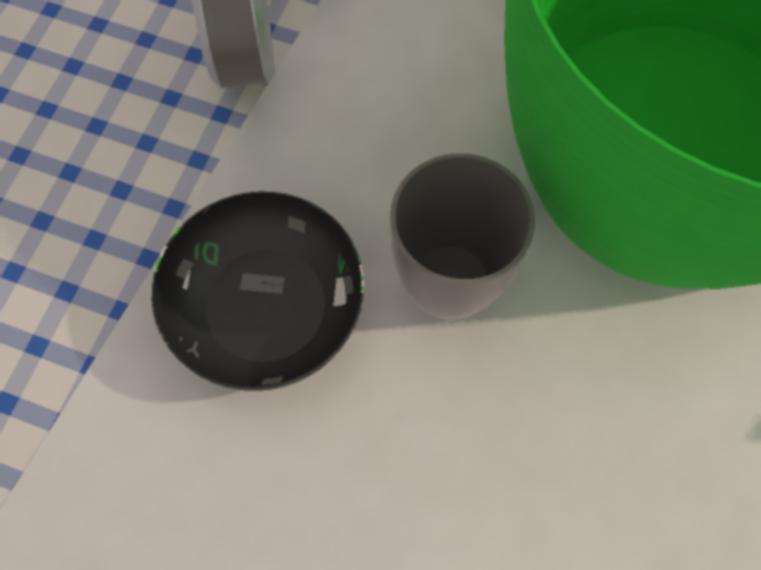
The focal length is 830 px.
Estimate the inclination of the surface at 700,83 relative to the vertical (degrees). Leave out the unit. 90
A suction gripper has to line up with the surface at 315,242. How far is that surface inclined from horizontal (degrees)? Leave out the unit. 42
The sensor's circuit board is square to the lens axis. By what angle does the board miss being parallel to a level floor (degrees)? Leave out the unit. 21
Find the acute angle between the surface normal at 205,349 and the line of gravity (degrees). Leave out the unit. 37
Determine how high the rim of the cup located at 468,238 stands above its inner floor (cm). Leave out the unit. 7.9
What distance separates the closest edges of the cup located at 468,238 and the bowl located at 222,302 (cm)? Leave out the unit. 1.7
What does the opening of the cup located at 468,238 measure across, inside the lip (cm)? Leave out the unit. 6.1
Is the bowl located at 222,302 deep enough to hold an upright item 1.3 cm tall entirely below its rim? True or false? True.
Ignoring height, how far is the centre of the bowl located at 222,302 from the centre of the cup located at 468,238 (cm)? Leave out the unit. 10.0
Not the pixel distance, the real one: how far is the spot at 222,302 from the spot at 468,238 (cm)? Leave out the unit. 13.7
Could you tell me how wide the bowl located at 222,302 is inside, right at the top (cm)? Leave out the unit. 10.5
